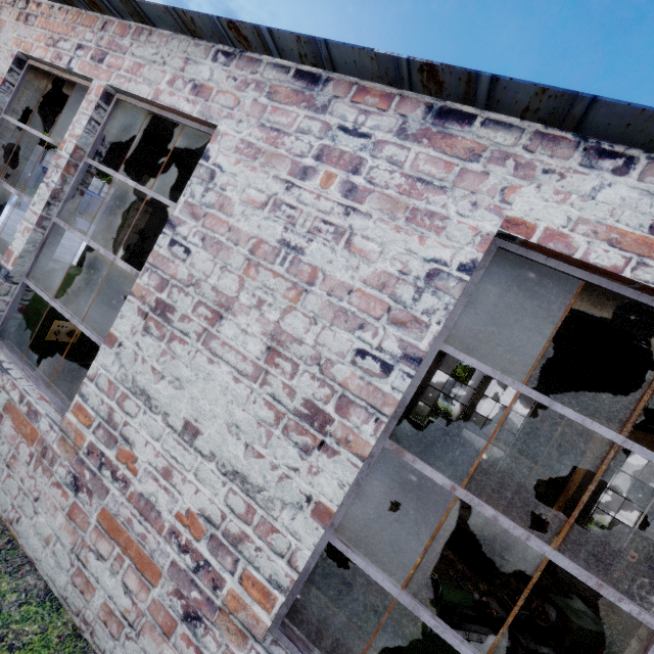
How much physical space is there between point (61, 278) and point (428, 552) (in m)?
7.96

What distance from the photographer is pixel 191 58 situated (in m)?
3.19

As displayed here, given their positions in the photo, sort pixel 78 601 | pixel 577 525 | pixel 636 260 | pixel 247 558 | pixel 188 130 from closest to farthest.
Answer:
pixel 636 260 < pixel 247 558 < pixel 78 601 < pixel 188 130 < pixel 577 525

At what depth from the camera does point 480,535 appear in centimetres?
838

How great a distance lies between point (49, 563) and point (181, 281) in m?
2.77

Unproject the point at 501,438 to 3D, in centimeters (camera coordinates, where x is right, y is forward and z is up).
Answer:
(1133, 2127, -728)

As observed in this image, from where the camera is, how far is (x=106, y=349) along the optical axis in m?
3.03

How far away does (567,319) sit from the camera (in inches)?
154

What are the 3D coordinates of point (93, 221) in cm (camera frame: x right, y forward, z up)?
(-2084, 2919, 944)

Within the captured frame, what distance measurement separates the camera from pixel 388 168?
7.82 ft

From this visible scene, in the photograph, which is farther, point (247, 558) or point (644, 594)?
point (644, 594)

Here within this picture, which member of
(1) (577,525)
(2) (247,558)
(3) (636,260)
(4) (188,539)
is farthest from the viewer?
(1) (577,525)

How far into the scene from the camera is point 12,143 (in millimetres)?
9445

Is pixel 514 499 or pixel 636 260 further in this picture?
pixel 514 499

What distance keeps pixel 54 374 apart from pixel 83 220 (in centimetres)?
2981

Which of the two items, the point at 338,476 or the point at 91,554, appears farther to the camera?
the point at 91,554

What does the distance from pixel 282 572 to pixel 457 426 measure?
40.8 ft

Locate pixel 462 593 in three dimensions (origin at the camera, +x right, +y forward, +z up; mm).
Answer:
(1290, 3115, -2536)

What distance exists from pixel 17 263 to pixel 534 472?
49.3 feet

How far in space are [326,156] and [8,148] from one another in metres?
12.1

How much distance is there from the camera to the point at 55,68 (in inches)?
161

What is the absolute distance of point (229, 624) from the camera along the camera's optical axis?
2.31m

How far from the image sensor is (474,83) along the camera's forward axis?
6.79 feet
